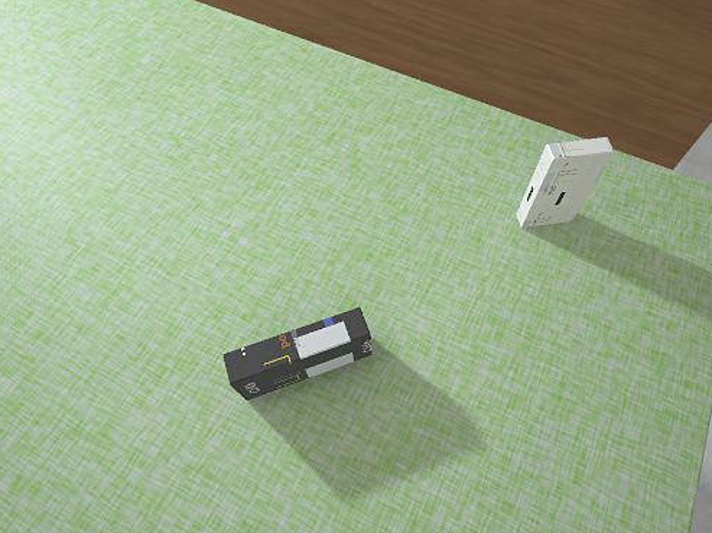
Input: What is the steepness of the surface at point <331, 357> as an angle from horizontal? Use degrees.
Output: 90
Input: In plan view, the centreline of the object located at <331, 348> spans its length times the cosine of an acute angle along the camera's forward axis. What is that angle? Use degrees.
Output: 75
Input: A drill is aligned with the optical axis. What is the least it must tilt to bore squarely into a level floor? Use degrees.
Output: 28
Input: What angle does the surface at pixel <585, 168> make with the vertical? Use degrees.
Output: 0
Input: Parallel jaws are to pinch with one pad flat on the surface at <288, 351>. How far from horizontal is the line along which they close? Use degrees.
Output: 90
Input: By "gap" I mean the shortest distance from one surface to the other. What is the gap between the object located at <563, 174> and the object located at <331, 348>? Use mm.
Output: 141
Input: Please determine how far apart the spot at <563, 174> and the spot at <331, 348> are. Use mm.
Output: 181
